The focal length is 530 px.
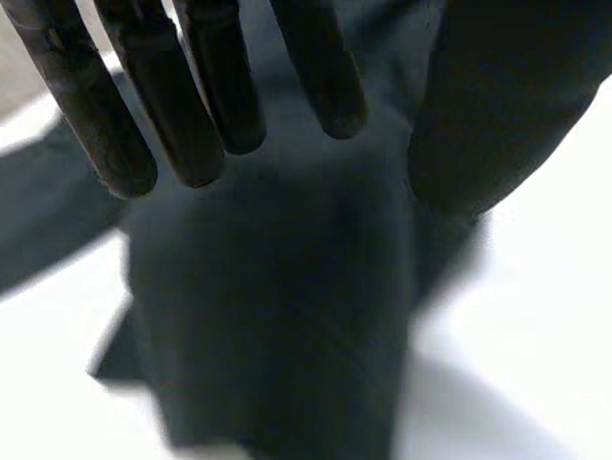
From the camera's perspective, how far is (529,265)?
0.297 metres

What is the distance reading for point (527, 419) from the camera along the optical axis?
0.250 metres

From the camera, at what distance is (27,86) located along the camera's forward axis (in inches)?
27.90

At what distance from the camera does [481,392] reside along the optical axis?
10.32 inches

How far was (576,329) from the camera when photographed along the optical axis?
0.887 ft

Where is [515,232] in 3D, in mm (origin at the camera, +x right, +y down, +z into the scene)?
(121, 1, 310)

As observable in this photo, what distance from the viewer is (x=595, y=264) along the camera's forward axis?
0.289 m

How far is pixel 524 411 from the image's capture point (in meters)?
0.253

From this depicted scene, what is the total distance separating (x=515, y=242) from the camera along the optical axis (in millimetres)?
306

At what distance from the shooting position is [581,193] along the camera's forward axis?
12.47 inches
